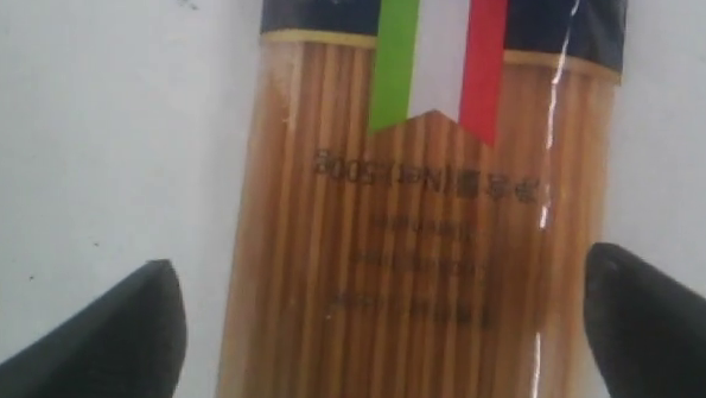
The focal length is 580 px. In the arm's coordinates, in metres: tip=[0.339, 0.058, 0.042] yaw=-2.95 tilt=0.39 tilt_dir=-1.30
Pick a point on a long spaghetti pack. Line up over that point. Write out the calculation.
Long spaghetti pack: at (432, 239)
Spot straight below the gripper: (378, 295)
Error right in the image ~ 0.012 m
Error up in the image ~ 0.012 m
Image right, in the arm's axes = (cos(yaw), sin(yaw)) = (cos(-2.95), sin(-2.95)) = (-0.982, -0.190)
Image up, in the arm's axes = (-sin(yaw), cos(yaw)) = (0.190, -0.982)
Move = error right * image right + error up * image up = 0.012 * (-0.982, -0.190) + 0.012 * (0.190, -0.982) = (-0.010, -0.014) m
Goal = tip + move = (0.339, 0.058) + (-0.010, -0.014) = (0.329, 0.044) m
Length of the move = sqrt((-0.010)**2 + (-0.014)**2) = 0.017 m
Lined up to begin with (within 0.02 m)? 0.017 < 0.02, so yes
